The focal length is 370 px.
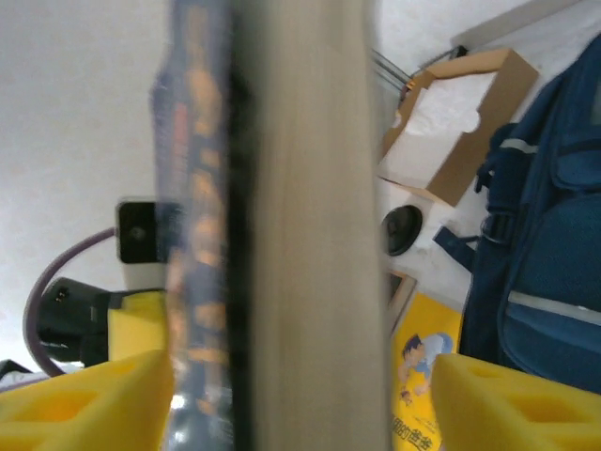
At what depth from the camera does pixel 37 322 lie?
271 millimetres

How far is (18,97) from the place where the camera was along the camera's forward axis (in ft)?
2.088

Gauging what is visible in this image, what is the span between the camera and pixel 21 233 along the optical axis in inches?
25.92

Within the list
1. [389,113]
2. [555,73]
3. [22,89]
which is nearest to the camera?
[555,73]

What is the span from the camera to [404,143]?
2.158 ft

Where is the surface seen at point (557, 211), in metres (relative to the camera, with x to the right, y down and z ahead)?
(0.222, -0.014, 0.316)

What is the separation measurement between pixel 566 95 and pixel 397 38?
45.5 cm

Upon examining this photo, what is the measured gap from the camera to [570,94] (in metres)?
0.362

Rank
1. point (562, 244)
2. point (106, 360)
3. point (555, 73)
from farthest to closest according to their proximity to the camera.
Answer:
point (555, 73)
point (562, 244)
point (106, 360)

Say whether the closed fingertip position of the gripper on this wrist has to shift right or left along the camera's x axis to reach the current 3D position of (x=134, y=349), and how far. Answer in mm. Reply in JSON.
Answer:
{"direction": "left", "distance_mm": 76}

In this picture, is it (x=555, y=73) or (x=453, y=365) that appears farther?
(x=555, y=73)

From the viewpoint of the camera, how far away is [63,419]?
71 mm

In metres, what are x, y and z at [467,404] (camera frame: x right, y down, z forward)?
(0.034, 0.036, 0.075)

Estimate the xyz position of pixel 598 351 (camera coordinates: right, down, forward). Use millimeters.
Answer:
(194, 80, 238)

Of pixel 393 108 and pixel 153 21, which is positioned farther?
pixel 393 108

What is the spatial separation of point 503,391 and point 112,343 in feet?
0.555

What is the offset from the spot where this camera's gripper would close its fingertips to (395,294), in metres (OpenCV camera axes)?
(0.133, 0.056, 0.423)

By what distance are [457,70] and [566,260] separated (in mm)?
416

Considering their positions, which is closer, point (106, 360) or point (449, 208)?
point (106, 360)

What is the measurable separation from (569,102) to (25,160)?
0.804 meters

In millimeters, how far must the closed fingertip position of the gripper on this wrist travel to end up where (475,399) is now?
40

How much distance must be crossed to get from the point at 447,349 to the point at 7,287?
74.1 centimetres

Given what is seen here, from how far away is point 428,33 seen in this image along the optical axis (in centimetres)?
68.1

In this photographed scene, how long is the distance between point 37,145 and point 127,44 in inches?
9.67

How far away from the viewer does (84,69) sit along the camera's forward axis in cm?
66.5

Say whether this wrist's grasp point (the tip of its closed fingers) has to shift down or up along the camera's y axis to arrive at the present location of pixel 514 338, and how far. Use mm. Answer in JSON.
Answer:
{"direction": "down", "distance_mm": 52}

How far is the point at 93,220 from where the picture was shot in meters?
0.695
